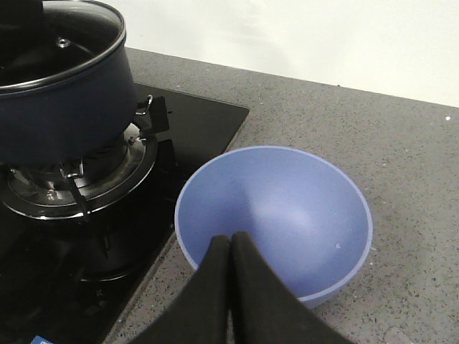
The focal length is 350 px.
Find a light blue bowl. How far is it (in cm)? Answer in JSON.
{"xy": [305, 214], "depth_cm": 33.2}
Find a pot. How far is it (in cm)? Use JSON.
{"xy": [69, 99], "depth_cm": 28.3}
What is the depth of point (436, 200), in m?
0.36
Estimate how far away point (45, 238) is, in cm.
33.9
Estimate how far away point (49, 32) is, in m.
0.29
